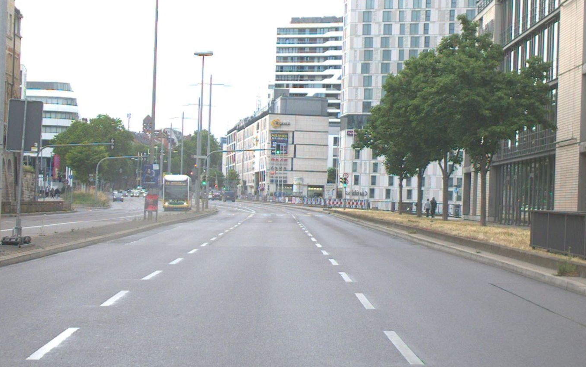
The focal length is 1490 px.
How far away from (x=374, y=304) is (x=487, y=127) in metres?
46.5

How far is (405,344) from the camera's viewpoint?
47.4 feet

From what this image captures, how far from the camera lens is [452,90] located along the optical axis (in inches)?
2505

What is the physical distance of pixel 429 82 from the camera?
78736 millimetres

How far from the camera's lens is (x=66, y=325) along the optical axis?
1619cm

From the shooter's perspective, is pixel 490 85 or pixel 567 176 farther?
pixel 567 176

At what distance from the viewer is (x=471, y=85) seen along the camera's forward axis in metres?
63.8

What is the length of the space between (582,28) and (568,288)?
173 feet

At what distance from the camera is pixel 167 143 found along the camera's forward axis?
72.8 meters

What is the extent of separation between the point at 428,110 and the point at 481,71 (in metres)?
15.7

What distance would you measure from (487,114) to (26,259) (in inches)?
1467

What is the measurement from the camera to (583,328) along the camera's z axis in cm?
1660

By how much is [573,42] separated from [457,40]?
22.9 ft

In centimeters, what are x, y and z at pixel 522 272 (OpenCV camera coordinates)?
(425, 165, 2765)

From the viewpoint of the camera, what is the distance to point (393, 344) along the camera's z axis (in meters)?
14.7

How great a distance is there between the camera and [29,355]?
13048mm

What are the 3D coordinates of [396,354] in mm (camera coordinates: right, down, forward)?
(951, 1563, 13681)

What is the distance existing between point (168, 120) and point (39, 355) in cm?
6010

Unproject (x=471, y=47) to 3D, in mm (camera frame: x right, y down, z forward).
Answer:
(7898, -5963, 66066)
